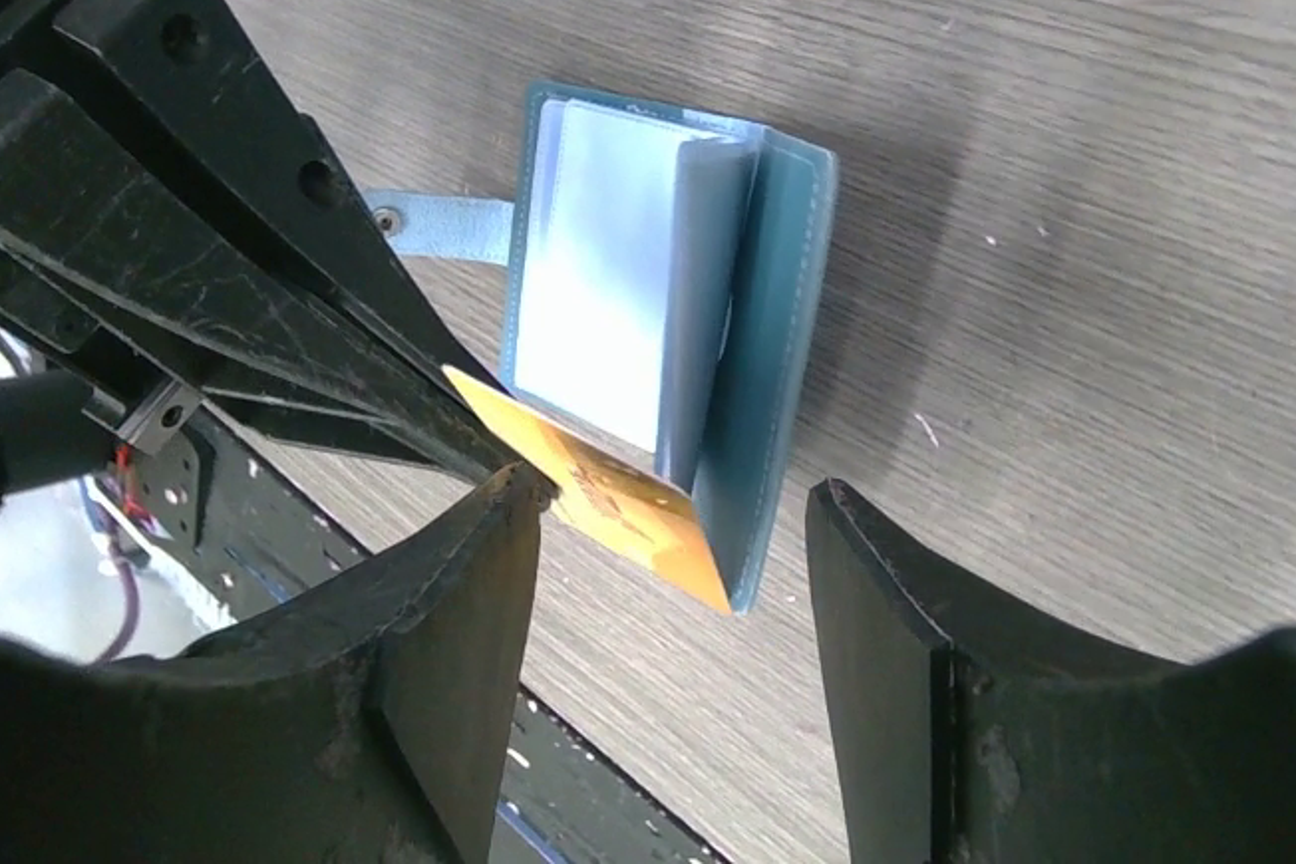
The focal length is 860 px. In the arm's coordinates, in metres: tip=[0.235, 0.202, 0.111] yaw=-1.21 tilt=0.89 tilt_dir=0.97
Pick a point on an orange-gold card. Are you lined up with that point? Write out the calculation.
Orange-gold card: at (611, 517)
Going straight down, the gripper lands at: (892, 396)
Gap right in the picture ≈ -0.020 m
Gap up in the picture ≈ -0.012 m
Picture right, in the arm's axes = (cos(yaw), sin(yaw)) = (cos(-1.21), sin(-1.21)) = (0.353, -0.936)
Picture up, in the arm's axes = (-sin(yaw), cos(yaw)) = (0.936, 0.353)
Move = gap right × picture right + gap up × picture up = -0.020 × (0.353, -0.936) + (-0.012) × (0.936, 0.353) = (-0.018, 0.014) m
Goal = tip + move = (0.235, 0.202) + (-0.018, 0.014) = (0.217, 0.216) m
Distance to move = √((-0.018)² + 0.014²) = 0.023 m
Lined up (within 0.02 m)? 0.023 ≥ 0.02, so no
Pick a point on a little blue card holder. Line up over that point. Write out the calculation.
Little blue card holder: at (611, 326)
Going straight down, the gripper lands at: (892, 396)
Gap right in the picture ≈ -0.081 m
Gap up in the picture ≈ 0.014 m
Picture right, in the arm's axes = (cos(yaw), sin(yaw)) = (cos(-1.21), sin(-1.21)) = (0.353, -0.936)
Picture up, in the arm's axes = (-sin(yaw), cos(yaw)) = (0.936, 0.353)
Move = gap right × picture right + gap up × picture up = -0.081 × (0.353, -0.936) + 0.014 × (0.936, 0.353) = (-0.015, 0.081) m
Goal = tip + move = (0.235, 0.202) + (-0.015, 0.081) = (0.220, 0.283) m
Distance to move = √((-0.015)² + 0.081²) = 0.082 m
Lined up already (within 0.02 m)? 0.082 ≥ 0.02, so no
